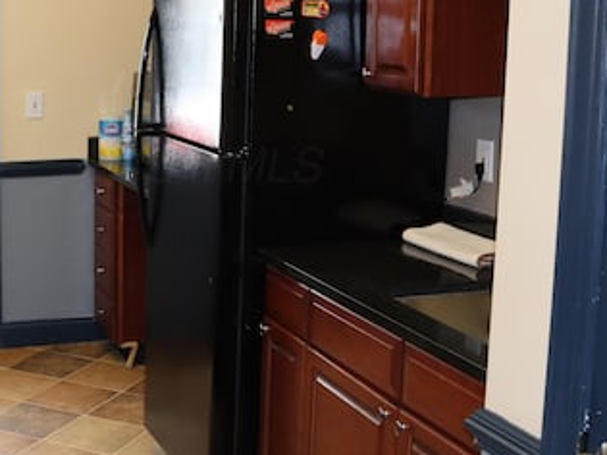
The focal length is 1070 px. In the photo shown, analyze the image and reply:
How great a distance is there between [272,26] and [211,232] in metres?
0.64

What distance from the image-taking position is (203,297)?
3326 mm

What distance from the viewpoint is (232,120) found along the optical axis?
10.2ft

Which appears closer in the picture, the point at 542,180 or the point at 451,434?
the point at 542,180

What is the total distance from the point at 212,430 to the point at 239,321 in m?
0.36

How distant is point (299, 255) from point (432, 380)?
812 mm

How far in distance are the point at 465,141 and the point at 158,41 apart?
1.10 meters

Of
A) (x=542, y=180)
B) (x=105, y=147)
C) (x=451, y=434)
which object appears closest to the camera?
(x=542, y=180)

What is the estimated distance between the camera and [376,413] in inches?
105

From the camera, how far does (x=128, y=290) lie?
15.4 feet

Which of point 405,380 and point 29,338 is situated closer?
point 405,380

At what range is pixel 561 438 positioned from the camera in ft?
5.82

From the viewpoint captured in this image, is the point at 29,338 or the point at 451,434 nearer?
the point at 451,434

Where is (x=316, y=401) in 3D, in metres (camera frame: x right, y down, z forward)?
(0.03, 0.47, 2.97)

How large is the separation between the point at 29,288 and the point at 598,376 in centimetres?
369

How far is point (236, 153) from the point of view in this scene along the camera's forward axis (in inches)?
123

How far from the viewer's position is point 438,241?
3.18m

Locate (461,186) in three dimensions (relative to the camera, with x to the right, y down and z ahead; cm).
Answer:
(49, -13, 340)

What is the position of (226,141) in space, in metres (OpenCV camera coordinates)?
(-0.22, -0.25, 3.11)

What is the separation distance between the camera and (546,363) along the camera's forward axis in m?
1.84

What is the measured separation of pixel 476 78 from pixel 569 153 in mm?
1280

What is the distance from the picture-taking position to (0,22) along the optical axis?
468 cm

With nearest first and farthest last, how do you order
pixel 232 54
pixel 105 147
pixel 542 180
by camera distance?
pixel 542 180, pixel 232 54, pixel 105 147
